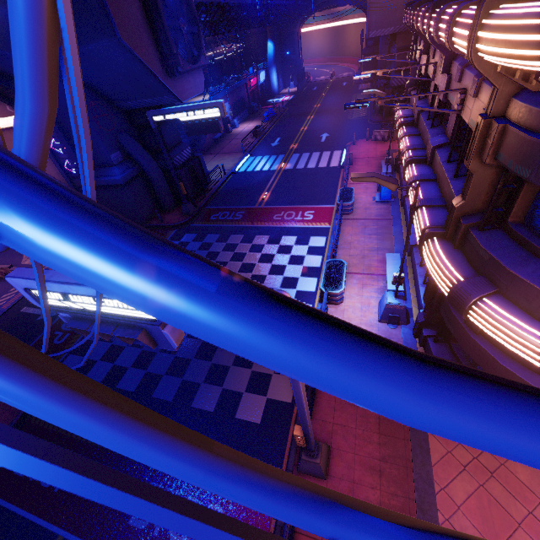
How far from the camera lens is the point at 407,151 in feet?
39.9

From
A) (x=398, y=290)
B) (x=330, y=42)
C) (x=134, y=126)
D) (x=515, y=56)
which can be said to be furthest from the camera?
(x=330, y=42)

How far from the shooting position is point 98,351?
1288 cm

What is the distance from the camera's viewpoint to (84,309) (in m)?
5.01

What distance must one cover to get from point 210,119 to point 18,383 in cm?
1802

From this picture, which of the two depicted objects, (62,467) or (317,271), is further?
(317,271)

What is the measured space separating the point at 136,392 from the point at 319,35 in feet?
323

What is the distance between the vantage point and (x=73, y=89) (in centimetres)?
91

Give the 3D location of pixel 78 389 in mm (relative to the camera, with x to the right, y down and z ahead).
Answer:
(-793, 493, 1115)

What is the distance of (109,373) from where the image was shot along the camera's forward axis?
11.9 meters

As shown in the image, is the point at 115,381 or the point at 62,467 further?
the point at 115,381

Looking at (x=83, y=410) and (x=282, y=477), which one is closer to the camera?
(x=83, y=410)

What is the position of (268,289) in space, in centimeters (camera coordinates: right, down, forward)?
(0, 5, 73)

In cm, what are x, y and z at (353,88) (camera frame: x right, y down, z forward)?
(1449, -3169, 4706)

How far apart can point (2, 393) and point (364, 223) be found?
57.0ft

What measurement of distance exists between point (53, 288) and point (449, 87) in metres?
12.4

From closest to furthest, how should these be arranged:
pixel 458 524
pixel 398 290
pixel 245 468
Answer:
pixel 245 468 → pixel 458 524 → pixel 398 290

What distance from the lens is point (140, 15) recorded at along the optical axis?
1411cm

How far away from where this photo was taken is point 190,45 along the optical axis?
1706 cm

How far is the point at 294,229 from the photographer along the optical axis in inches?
700

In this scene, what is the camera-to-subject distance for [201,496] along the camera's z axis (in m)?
8.08

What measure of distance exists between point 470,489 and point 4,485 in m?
14.5

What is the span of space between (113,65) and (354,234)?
652 inches
